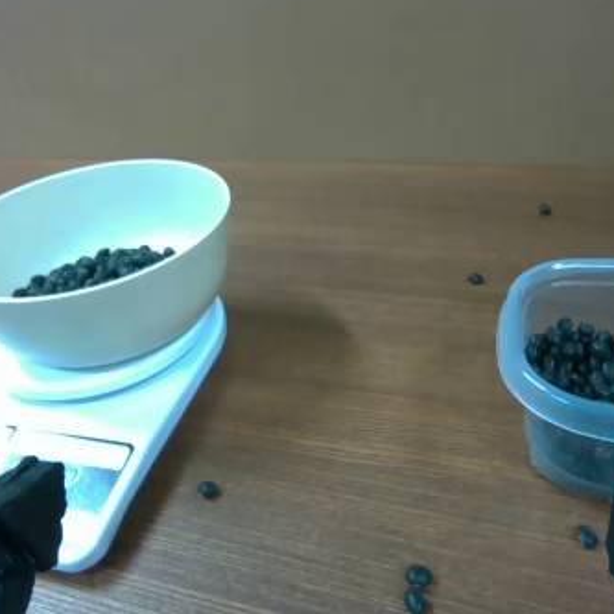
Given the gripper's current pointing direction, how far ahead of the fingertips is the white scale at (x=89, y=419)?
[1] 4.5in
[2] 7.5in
2
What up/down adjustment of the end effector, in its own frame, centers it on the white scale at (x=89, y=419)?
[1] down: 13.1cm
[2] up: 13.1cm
1
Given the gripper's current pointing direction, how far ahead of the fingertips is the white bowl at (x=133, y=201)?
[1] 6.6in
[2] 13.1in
2
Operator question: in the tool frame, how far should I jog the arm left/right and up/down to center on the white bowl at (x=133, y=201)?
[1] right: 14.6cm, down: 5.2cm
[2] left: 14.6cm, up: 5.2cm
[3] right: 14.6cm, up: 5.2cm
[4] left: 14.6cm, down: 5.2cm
4
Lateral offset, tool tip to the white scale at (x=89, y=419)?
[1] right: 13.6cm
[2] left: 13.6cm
2
